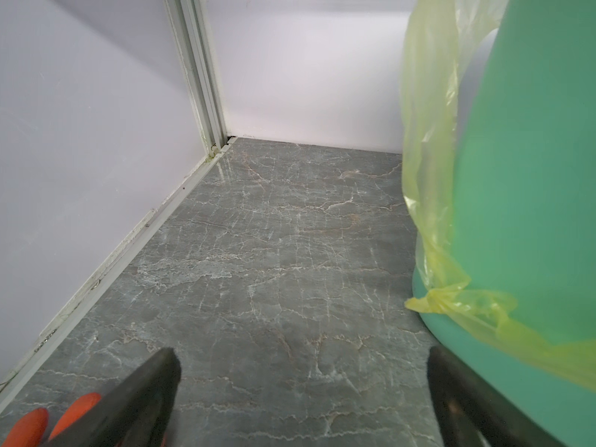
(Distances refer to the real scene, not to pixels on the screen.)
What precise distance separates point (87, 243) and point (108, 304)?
0.313 ft

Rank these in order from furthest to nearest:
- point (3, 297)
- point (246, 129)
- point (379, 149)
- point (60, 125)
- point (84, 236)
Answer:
point (246, 129) → point (379, 149) → point (84, 236) → point (60, 125) → point (3, 297)

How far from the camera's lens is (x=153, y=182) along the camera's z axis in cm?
35.9

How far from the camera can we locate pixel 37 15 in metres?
0.213

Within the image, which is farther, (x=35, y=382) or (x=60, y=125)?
(x=60, y=125)

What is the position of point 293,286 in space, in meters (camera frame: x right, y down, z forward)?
(-0.004, 0.055, 0.236)

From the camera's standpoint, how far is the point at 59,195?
249mm

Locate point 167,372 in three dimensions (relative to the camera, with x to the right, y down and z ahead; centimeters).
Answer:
(-4.4, 4.7, 8.6)

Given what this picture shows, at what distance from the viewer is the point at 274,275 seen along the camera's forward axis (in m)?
0.245

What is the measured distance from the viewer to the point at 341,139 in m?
0.431

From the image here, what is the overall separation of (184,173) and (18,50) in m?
0.223

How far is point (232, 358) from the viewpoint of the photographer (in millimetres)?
194

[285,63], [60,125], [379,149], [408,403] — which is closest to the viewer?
[408,403]

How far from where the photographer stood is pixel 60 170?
247 mm

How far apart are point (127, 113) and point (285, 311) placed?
0.973 feet

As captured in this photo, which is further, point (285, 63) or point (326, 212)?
point (285, 63)

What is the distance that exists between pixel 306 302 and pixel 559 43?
0.202 meters

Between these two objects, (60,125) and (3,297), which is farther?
(60,125)

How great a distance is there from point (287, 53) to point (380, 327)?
1.200ft

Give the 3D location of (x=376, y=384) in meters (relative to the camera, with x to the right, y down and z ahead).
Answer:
(0.055, 0.106, 0.179)

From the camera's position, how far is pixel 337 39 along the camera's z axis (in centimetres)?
34.6

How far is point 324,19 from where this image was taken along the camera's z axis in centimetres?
33.6

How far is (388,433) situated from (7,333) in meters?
0.316
